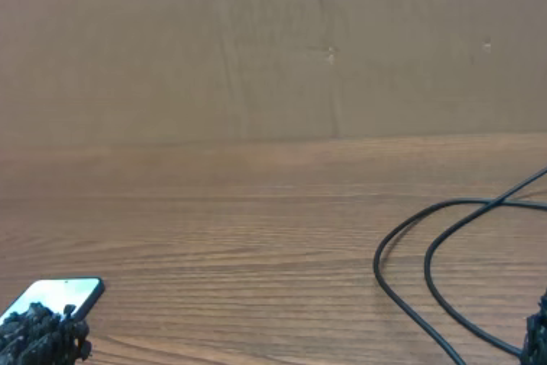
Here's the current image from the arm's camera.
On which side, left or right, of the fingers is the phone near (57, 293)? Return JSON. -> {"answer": "left"}
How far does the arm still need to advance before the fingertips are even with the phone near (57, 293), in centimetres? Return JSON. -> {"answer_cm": 25.7}
